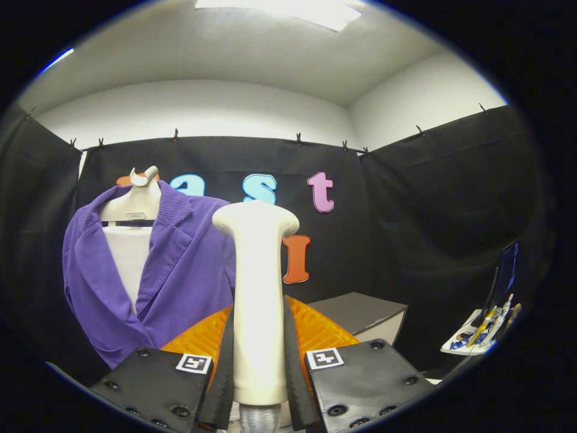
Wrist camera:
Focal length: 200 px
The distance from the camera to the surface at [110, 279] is 0.239 meters.
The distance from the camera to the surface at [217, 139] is 1.111 meters.
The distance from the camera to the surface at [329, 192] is 1.271 meters.
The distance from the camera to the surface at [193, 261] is 0.329 meters.
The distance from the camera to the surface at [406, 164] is 1.154 meters.
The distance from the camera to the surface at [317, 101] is 2.087 meters.
